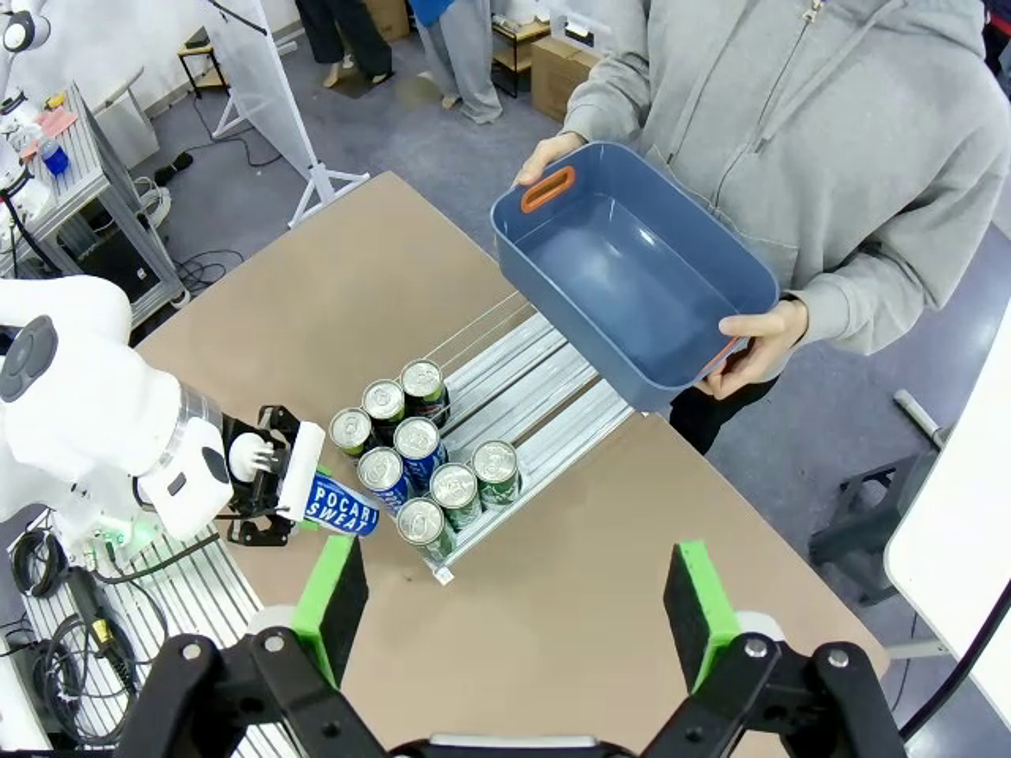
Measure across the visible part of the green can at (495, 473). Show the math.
Actual size ≈ 4.5 cm
Endpoints: (477, 477), (518, 470)
Size in pixels = √((518 − 477)² + (477 − 470)²) = 42 px
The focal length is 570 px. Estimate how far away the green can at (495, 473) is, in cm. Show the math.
Distance = focal length × actual size ÷ size in pixels = 570 × 4.5 ÷ 42 = 61.1 cm
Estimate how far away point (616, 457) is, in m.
0.76
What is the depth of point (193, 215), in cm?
218.3
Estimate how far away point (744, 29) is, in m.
0.46
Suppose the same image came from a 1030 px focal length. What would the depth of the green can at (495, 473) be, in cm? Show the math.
Distance = focal length × actual size ÷ size in pixels = 1030 × 4.5 ÷ 42 = 110.4 cm
